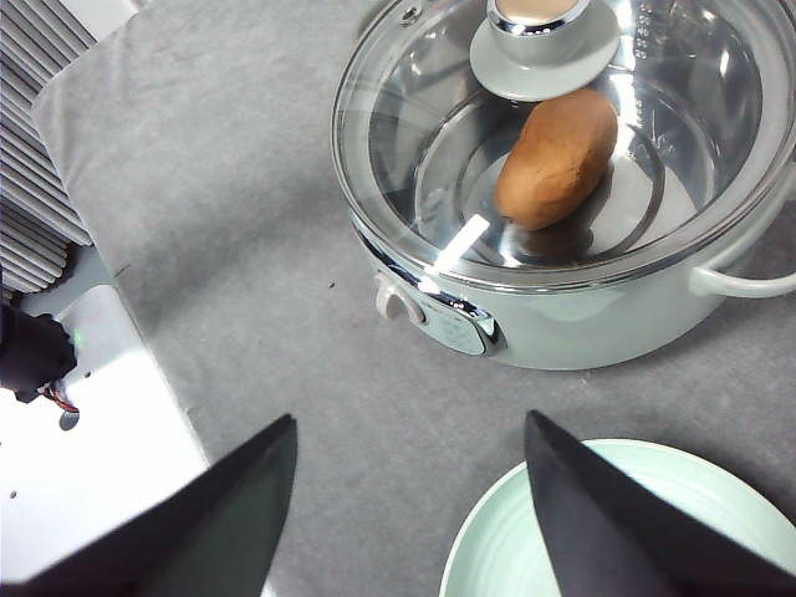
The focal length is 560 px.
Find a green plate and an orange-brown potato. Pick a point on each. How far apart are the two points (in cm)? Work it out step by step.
Green plate: pixel (499, 556), depth ~ 33.1 cm
Orange-brown potato: pixel (556, 162), depth ~ 32.0 cm
Offset across the image ~ 23.1 cm
Depth offset = 33.1 - 32.0 = 1.1 cm
Total distance = sqrt(offset across the image**2 + depth offset**2) = sqrt(23.1**2 + 1.1**2) = 23.1 cm
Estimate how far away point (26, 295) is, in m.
1.57
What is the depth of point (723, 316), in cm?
36.0
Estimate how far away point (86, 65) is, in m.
0.66
